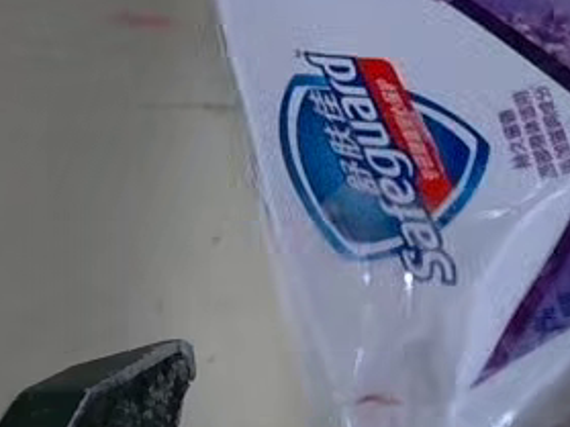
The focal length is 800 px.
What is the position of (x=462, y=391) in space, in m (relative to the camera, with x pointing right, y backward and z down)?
(0.022, -0.094, 0.022)

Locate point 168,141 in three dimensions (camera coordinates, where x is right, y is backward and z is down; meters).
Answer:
(-0.022, -0.160, -0.013)

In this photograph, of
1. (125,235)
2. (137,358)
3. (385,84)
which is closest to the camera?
(137,358)

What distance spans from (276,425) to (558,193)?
58 mm

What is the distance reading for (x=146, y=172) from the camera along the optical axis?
0.513 feet

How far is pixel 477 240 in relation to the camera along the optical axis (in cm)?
10.4

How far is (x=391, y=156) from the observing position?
111 millimetres

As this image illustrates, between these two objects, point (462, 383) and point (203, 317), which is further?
point (203, 317)

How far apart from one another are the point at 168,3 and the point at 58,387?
0.384ft

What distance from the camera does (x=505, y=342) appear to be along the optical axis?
0.10 meters

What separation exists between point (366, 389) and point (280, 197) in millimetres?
30

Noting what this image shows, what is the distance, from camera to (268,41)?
12.4cm

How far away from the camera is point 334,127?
0.12m

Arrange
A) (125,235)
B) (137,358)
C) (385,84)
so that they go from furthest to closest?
(125,235), (385,84), (137,358)

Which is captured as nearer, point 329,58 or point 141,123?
point 329,58

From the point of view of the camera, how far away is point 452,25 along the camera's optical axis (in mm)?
124

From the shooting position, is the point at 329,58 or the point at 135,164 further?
the point at 135,164

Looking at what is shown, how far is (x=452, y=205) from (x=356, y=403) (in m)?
0.03

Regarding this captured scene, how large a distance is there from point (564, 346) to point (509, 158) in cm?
2.9

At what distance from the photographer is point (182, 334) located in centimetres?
13.8

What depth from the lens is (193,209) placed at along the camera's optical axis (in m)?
0.15

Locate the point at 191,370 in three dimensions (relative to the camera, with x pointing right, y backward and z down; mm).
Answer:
(-12, -107, 21)
